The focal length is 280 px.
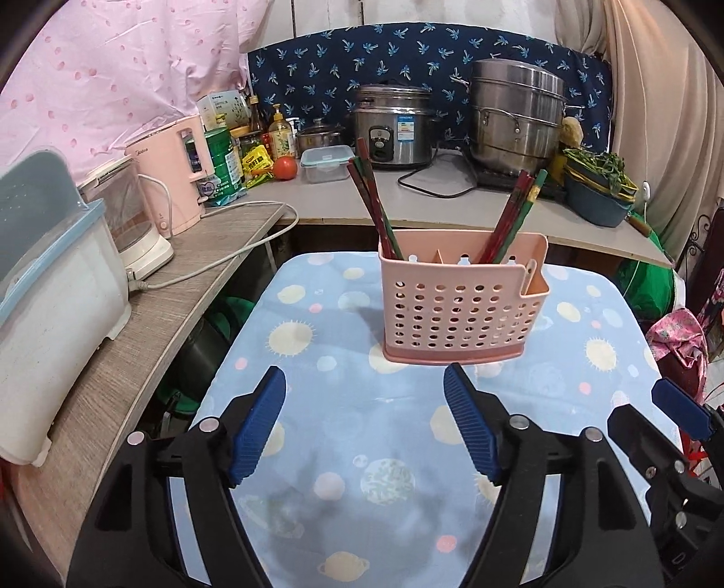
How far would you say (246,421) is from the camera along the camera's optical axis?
0.244ft

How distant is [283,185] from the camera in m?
0.732

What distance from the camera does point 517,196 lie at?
0.791 feet

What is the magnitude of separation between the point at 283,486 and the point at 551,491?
0.900ft

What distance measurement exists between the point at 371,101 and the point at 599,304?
0.737 metres

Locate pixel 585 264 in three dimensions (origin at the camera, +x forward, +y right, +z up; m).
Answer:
(0.605, 0.634, 0.082)

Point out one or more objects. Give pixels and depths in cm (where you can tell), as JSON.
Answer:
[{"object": "pink kettle", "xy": [172, 177], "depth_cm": 44.8}, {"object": "rice cooker", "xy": [394, 127], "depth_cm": 65.7}, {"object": "white appliance", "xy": [50, 290]}, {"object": "pink perforated utensil holder", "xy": [462, 308], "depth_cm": 26.1}, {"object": "steel steamer pot", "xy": [516, 118], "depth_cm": 49.4}, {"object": "counter", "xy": [454, 204], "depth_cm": 57.9}]

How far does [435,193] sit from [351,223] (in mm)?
225

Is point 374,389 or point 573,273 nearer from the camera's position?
point 374,389

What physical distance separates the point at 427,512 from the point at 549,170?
0.851 metres

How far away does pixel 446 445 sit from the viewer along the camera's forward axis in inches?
9.56

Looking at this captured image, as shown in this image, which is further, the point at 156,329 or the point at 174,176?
the point at 174,176

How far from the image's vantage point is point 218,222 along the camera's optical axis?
0.522 metres

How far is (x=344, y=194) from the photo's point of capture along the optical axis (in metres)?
0.639

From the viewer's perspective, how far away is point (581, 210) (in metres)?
0.545

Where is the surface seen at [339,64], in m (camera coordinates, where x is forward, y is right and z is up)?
(0.761, -0.086, 0.842)

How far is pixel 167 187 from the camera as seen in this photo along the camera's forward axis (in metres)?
0.445

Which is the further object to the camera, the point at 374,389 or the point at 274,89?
the point at 274,89
